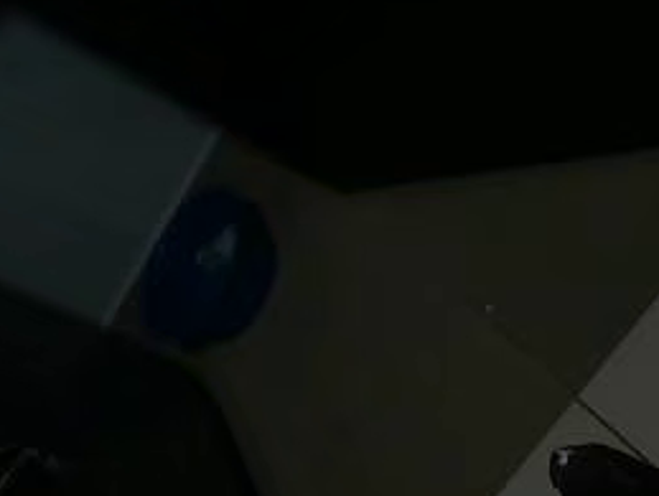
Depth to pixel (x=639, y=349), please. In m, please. Estimated at 1.033 m.
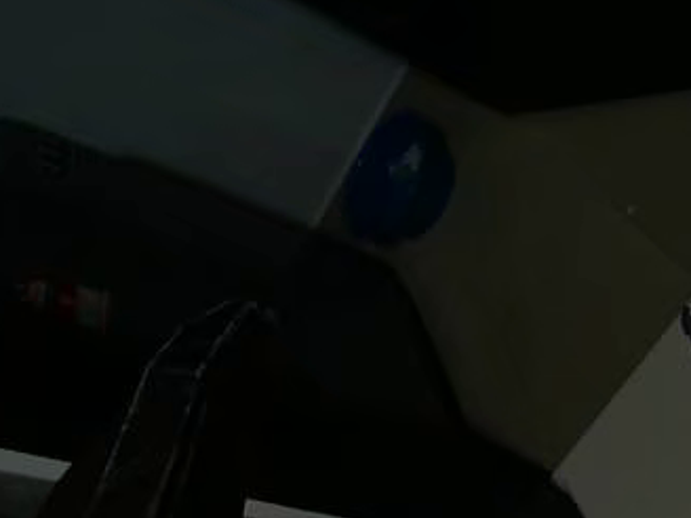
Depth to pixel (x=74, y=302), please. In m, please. Estimated at 1.022 m.
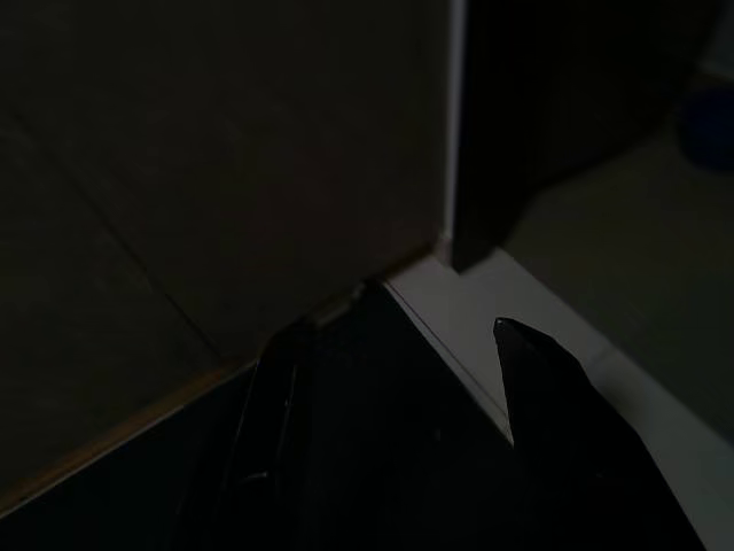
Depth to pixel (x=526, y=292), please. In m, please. Estimated at 0.988 m.
